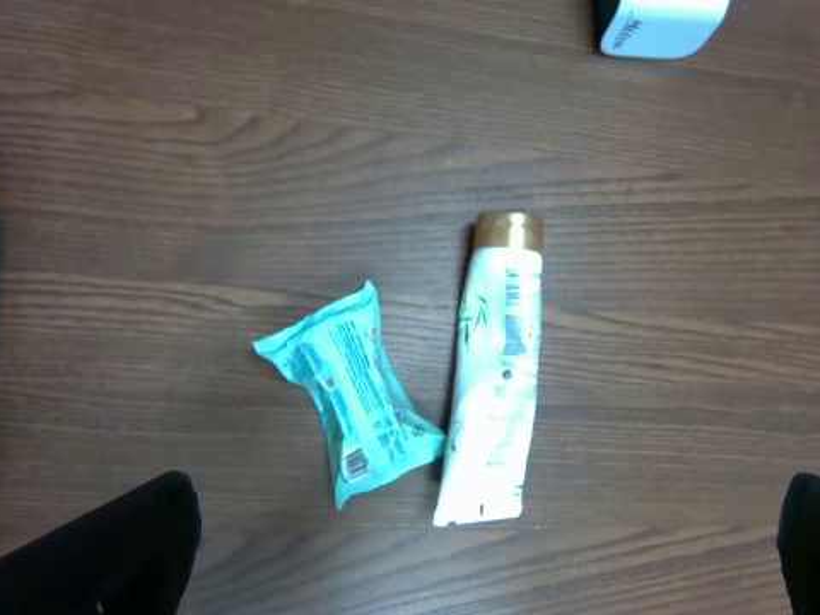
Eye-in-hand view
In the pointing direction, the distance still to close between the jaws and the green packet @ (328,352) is 23.2 cm.
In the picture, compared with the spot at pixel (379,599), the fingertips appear higher.
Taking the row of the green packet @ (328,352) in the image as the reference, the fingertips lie below it.
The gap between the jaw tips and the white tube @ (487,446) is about 27.5 cm.
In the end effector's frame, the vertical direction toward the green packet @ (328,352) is down.
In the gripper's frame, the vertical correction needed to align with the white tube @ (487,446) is 16.9 cm down.
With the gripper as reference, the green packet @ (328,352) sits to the left.
